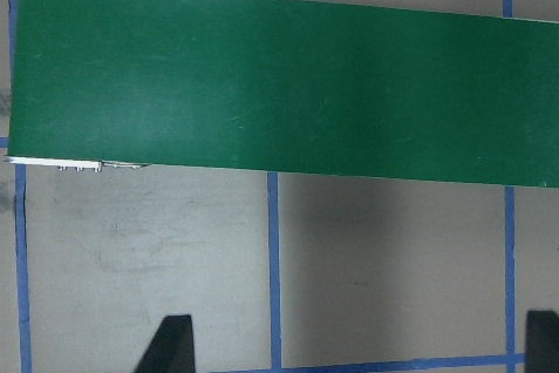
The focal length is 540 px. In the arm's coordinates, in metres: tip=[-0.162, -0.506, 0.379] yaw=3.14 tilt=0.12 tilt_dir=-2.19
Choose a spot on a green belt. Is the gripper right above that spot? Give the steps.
Green belt: pixel (136, 74)
Going straight down, the gripper lands at: (299, 184)
Offset right in the image ≈ -0.140 m
Offset up in the image ≈ 0.103 m
Image right, in the arm's axes = (cos(yaw), sin(yaw)) = (cos(3.14), sin(3.14)) = (-1.000, 0.002)
Image up, in the arm's axes = (-sin(yaw), cos(yaw)) = (-0.002, -1.000)
Move = offset right · image right + offset up · image up = -0.140 · (-1.000, 0.002) + 0.103 · (-0.002, -1.000) = (0.140, -0.103) m
New position = tip + move = (-0.162, -0.506) + (0.140, -0.103) = (-0.022, -0.609) m
Length of the move = √(0.140² + (-0.103)²) = 0.174 m
Lined up (within 0.02 m)? 0.174 ≥ 0.02, so no
